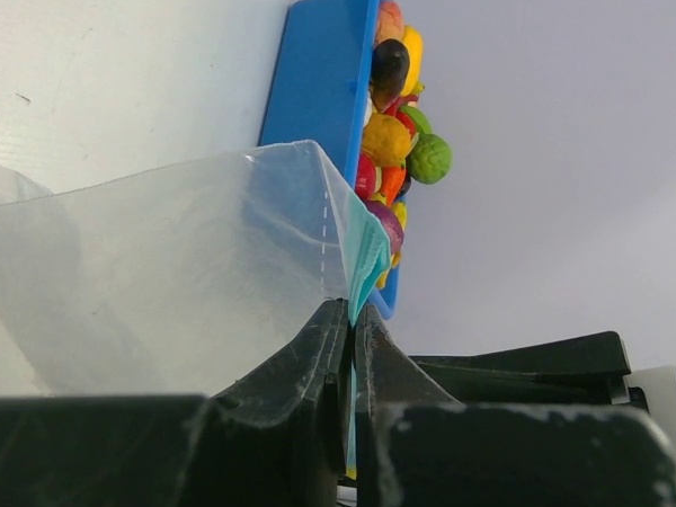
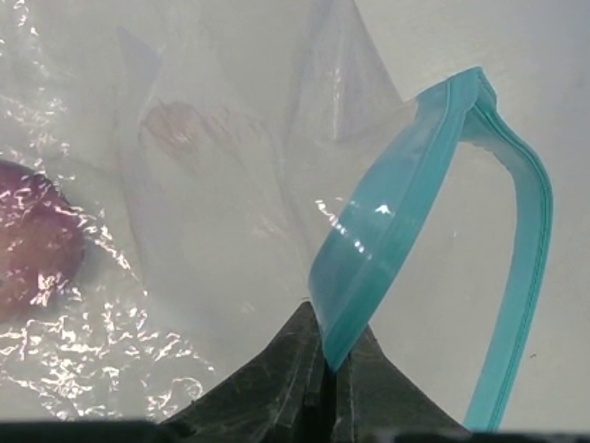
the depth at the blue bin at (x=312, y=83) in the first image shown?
21.8 inches
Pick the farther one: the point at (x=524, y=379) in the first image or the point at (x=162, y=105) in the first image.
the point at (x=162, y=105) in the first image
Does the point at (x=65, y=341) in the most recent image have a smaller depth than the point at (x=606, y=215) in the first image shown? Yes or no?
yes
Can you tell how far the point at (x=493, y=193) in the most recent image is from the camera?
14.3 inches
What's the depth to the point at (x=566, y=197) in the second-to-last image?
30.9 inches
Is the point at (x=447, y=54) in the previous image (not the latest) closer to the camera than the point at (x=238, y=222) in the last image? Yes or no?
no
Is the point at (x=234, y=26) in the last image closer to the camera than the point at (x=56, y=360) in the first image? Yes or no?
no
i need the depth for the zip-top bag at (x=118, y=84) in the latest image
12.8 inches
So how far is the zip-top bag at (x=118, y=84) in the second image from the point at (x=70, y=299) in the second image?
4.4 inches
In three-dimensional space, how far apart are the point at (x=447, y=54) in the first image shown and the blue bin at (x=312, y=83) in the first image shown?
14.0 inches
